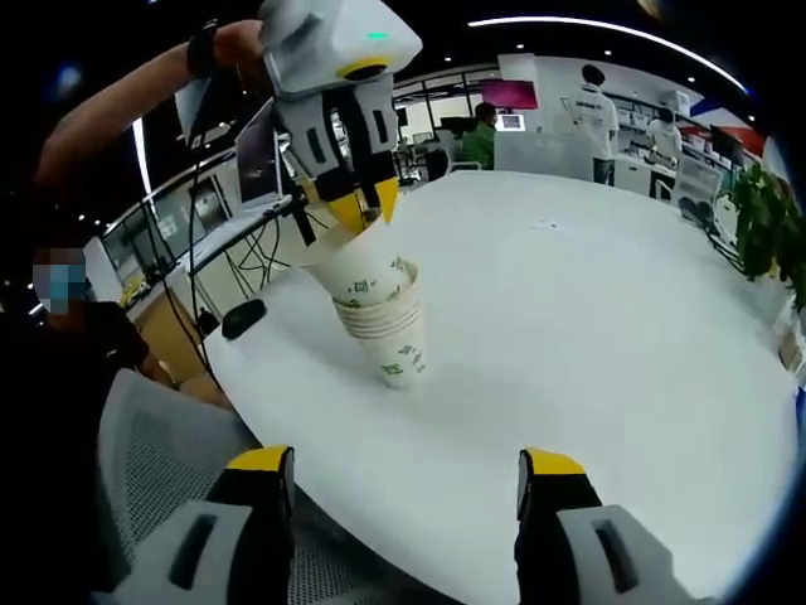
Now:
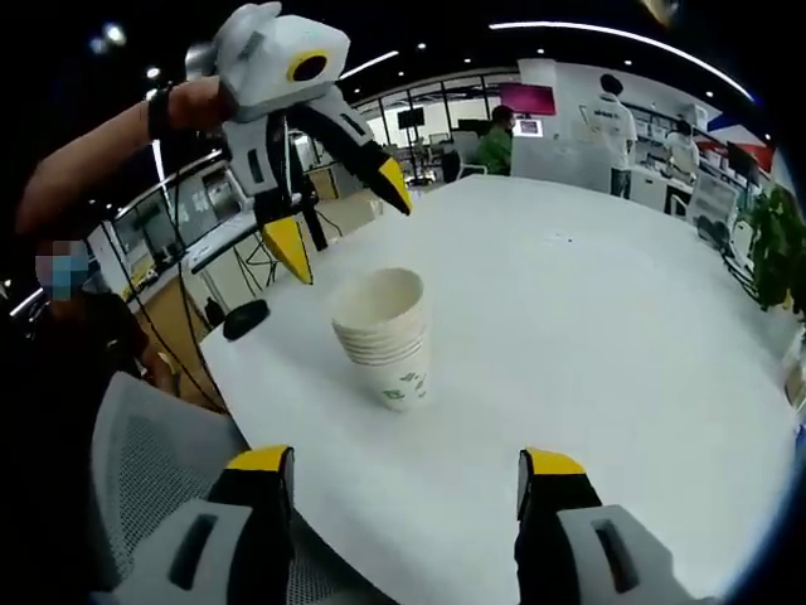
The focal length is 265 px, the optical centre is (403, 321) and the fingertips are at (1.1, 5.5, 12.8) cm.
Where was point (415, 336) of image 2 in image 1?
[410, 308]
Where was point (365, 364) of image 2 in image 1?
[364, 338]
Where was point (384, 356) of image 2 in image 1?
[382, 328]
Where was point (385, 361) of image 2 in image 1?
[383, 333]
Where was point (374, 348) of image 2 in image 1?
[372, 320]
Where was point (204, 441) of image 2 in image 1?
[208, 435]
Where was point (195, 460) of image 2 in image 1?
[202, 453]
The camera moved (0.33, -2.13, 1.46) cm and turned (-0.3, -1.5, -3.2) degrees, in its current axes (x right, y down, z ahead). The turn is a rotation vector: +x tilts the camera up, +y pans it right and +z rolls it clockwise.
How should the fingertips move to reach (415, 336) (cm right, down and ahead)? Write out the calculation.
Same point in image 1: (410, 308)
Lens distortion: small
Without the rotation = (410, 308) rotated by (0.3, 1.5, 3.2) degrees = (418, 307)
Shift in y = 307 − 336 = -29 px
Pixels from centre = 307 − 321 = -14 px
Depth = (focal length × move down − pixels from centre × move ahead) / shift = (265 × (-2.13) − (-14) × 1.46) / (-29) = (-564.45 − (-20.44)) / (-29) = -544.01 / (-29) = 18.8 cm
Right of the camera = (x − centre x) × depth / focal length = (415 − 403) × 18.8 / 265 = 0.9 cm
Down from the camera = (y − centre y) × depth / focal length = (336 − 321) × 18.8 / 265 = 1.1 cm
From the fingertips = (right, down, depth) − fingertips = (0.9, 1.1, 18.8) − (1.1, 5.5, 12.8) = (-0.2, -4.4, 6.0) cm
Between the fingers? no
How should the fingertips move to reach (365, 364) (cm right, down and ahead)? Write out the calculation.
Same point in image 1: (364, 338)
Lens distortion: small
Without the rotation = (364, 338) rotated by (0.3, 1.5, 3.2) degrees = (370, 335)
Shift in y = 335 − 364 = -29 px
Pixels from centre = 335 − 321 = 14 px
Depth = (focal length × move down − pixels from centre × move ahead) / shift = (265 × (-2.13) − 14 × 1.46) / (-29) = (-564.45 − 20.44) / (-29) = -584.89 / (-29) = 20.2 cm
Right of the camera = (x − centre x) × depth / focal length = (365 − 403) × 20.2 / 265 = -2.9 cm
Down from the camera = (y − centre y) × depth / focal length = (364 − 321) × 20.2 / 265 = 3.3 cm
From the fingertips = (right, down, depth) − fingertips = (-2.9, 3.3, 20.2) − (1.1, 5.5, 12.8) = (-4.0, -2.2, 7.4) cm
Between the fingers? no
